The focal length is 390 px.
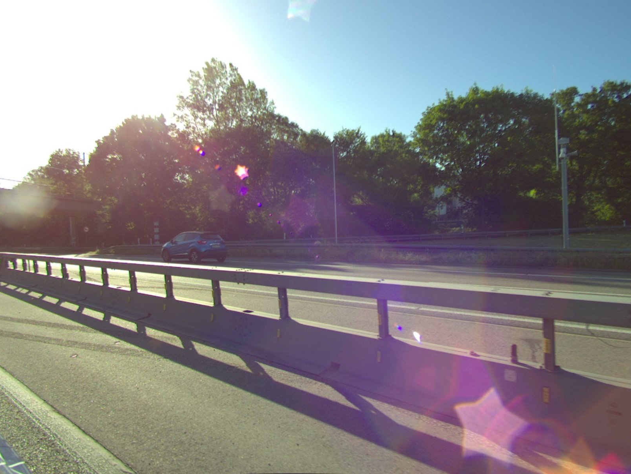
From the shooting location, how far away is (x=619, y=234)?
126ft

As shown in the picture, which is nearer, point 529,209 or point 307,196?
point 307,196

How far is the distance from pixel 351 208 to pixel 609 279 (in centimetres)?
3526

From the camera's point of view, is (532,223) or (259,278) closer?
(259,278)

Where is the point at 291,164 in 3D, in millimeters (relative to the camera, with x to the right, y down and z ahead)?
(-2734, -7797, 43327)

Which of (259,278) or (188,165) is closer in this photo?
(259,278)

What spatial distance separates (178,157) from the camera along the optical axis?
4781cm

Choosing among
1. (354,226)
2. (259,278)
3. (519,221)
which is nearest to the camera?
(259,278)

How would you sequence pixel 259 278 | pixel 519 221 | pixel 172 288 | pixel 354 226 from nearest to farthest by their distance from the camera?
pixel 172 288, pixel 259 278, pixel 354 226, pixel 519 221

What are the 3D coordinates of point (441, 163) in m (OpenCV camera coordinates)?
(13.64, -7.77, 43.72)

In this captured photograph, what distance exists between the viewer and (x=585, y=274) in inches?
477

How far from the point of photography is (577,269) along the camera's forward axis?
43.1ft

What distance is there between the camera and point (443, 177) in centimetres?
4391

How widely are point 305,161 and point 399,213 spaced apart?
13160 mm

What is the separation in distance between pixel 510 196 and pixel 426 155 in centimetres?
1174

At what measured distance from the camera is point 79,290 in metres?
8.78

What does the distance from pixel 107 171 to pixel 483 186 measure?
144 feet

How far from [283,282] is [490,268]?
8374 millimetres

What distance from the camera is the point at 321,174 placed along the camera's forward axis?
154ft

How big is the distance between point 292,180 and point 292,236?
1044cm

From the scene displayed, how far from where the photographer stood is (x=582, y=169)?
48642mm

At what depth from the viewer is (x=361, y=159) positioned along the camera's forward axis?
4566 cm

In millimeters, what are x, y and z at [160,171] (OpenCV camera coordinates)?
(-18557, -7584, 46076)
